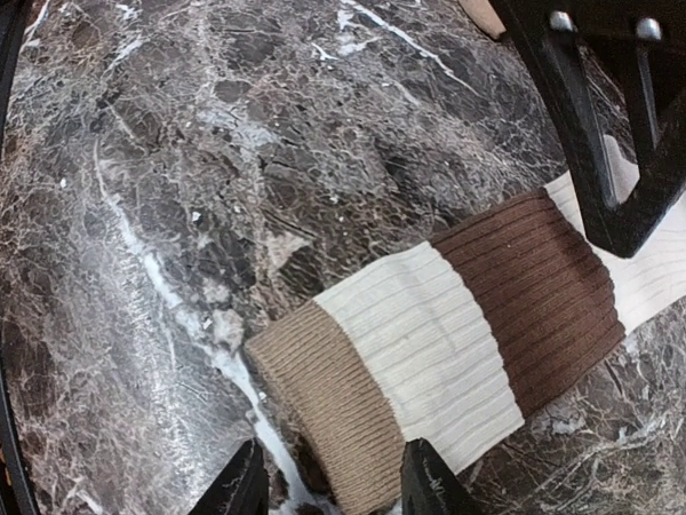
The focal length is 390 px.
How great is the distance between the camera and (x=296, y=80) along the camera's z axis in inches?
6.73

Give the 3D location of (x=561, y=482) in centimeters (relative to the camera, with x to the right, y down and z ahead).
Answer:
(8.2, 8.3, 11.4)

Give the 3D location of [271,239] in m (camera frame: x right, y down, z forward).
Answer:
(-0.026, -0.006, 0.140)

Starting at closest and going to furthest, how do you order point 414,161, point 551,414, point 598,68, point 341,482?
point 341,482, point 551,414, point 414,161, point 598,68

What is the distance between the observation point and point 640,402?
12.6 centimetres

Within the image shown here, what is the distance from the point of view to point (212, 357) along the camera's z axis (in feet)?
0.402

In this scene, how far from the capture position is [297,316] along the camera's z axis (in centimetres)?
12.5

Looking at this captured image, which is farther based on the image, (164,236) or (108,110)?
(108,110)

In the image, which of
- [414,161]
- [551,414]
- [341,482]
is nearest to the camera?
[341,482]

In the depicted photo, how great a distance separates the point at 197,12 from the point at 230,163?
4.79 inches

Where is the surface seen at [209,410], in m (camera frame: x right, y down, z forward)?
(-0.043, 0.050, 0.116)

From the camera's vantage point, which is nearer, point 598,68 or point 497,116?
point 497,116

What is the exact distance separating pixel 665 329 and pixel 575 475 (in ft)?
0.277

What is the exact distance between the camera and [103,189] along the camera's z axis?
5.60 inches

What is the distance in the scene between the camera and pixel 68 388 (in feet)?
0.367

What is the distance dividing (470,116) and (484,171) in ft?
0.104

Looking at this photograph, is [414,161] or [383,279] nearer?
[383,279]

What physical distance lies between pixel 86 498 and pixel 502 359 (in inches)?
6.08

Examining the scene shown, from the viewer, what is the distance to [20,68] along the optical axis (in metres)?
0.170

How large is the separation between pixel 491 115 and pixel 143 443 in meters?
0.201

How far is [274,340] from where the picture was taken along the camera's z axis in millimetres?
120

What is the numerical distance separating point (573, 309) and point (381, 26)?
0.569 feet

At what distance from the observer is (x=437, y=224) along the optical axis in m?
0.148
